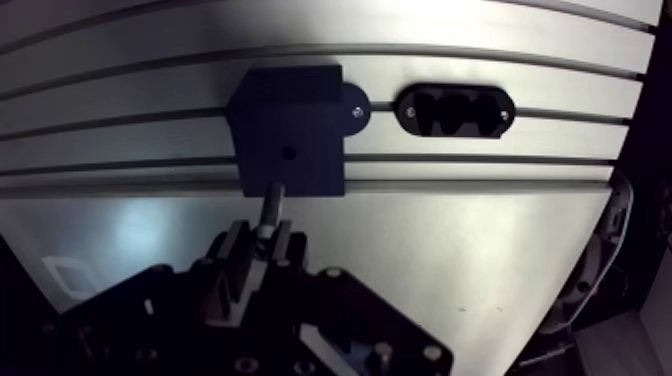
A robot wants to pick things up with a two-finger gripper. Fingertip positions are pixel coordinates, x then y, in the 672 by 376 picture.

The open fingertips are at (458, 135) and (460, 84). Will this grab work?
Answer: Yes

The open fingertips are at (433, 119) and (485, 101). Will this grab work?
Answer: No

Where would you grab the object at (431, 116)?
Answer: [[457, 147], [460, 70]]

